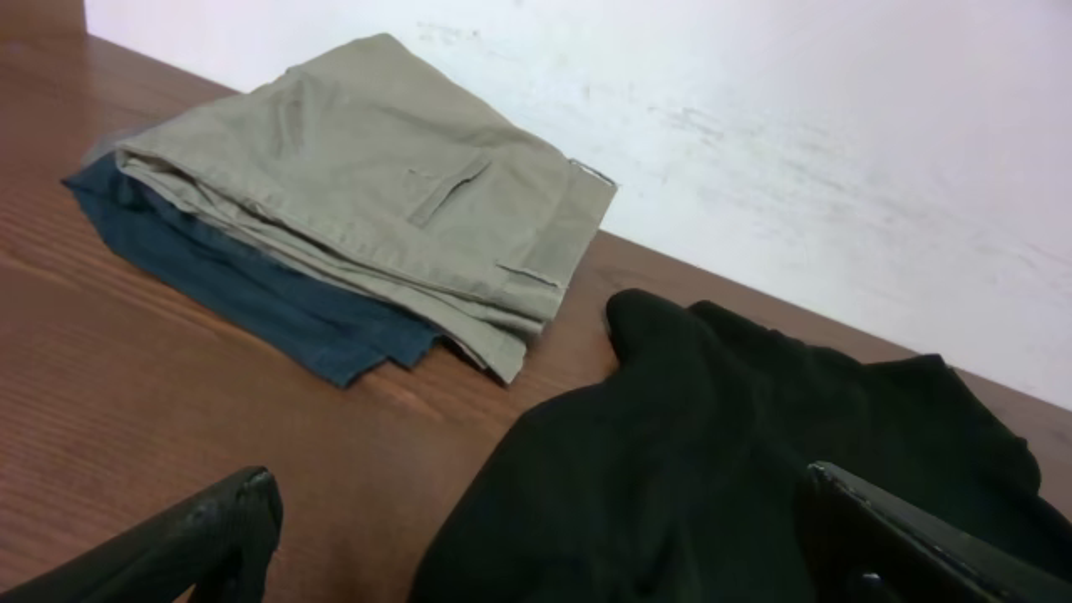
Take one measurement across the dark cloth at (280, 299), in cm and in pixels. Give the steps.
True size ≈ 22.0 cm
Opposite edges: (63, 183), (404, 366)
Size in the image = √((404 - 63)² + (366 - 183)²) = 387 px
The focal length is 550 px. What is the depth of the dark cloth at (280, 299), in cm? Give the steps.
Distance from the camera = focal length × true size / size in the image = 550 × 22.0 / 387 = 31.3 cm
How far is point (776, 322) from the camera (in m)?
0.56
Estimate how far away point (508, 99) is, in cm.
53.5
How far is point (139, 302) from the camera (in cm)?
30.1
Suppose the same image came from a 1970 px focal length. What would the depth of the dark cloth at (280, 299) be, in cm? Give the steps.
Distance from the camera = focal length × true size / size in the image = 1970 × 22.0 / 387 = 112.0 cm
